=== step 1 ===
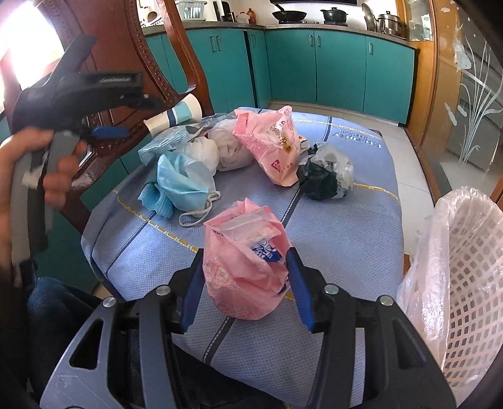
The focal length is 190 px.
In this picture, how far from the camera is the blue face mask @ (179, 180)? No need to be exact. Approx. 0.20m.
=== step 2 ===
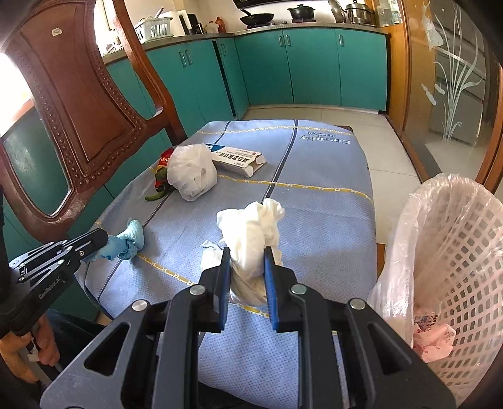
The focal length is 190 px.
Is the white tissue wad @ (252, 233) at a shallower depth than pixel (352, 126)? Yes.
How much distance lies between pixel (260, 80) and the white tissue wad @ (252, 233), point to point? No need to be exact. Approx. 1.77m.
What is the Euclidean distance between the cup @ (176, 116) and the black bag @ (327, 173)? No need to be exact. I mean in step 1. Approx. 0.21m.
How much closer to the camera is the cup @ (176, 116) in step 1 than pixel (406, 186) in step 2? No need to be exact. 0.50m.
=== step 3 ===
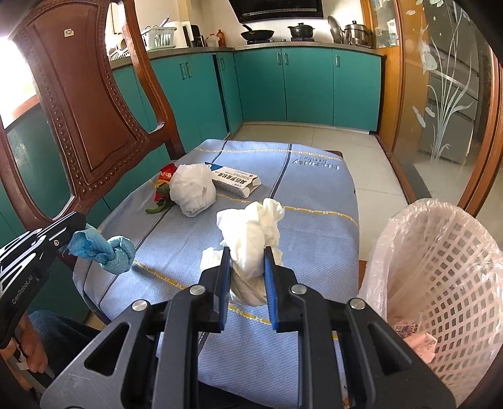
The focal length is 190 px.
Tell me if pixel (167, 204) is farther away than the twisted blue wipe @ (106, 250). Yes.
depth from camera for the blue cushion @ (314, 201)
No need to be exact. Approx. 0.28m.
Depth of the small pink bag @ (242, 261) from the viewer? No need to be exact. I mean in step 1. Approx. 0.10m.
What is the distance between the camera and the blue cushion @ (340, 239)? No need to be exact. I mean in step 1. Approx. 0.17m.
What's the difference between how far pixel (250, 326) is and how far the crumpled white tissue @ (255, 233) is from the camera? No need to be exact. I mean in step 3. Approx. 0.05m.
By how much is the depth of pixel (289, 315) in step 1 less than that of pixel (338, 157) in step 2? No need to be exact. 0.13m.
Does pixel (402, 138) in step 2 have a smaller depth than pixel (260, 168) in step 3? No.
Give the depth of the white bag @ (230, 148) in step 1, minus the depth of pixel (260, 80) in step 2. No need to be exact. -1.24m.
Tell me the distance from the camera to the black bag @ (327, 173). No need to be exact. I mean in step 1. Approx. 0.19m.
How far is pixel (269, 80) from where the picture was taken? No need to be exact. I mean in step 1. Approx. 1.49m.
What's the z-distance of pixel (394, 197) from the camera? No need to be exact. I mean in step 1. Approx. 0.19m.
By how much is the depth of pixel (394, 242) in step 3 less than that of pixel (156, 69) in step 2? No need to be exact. 0.55m.
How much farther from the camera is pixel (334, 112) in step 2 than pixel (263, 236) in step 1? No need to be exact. 1.29m.
